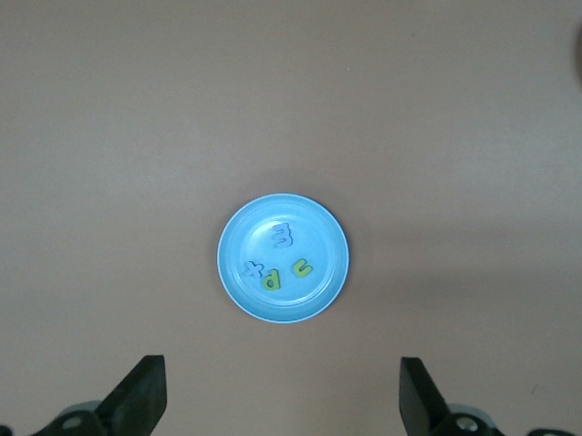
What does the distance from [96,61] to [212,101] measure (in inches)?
7.39

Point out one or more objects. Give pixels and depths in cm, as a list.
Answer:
- blue plate [245, 237]: 62.4 cm

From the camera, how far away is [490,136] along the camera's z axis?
61.0cm

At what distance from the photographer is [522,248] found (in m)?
0.62

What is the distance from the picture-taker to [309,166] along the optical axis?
0.62m

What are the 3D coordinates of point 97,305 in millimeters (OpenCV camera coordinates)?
(-310, 141, 645)

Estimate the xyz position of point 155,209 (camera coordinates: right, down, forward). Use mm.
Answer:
(-213, -13, 634)

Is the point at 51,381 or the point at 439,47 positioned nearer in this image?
the point at 439,47

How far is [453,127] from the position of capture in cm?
61.1

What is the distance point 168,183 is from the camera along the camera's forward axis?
0.63 meters

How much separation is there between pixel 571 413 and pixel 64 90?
96.9 cm

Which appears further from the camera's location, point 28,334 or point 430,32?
point 28,334

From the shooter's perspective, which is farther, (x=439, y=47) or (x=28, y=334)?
(x=28, y=334)

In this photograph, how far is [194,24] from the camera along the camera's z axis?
61.8cm

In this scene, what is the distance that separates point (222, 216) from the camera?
630mm

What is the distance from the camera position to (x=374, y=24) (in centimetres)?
60.9

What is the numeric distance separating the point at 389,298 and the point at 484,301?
153 mm

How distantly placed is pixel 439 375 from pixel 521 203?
307 millimetres
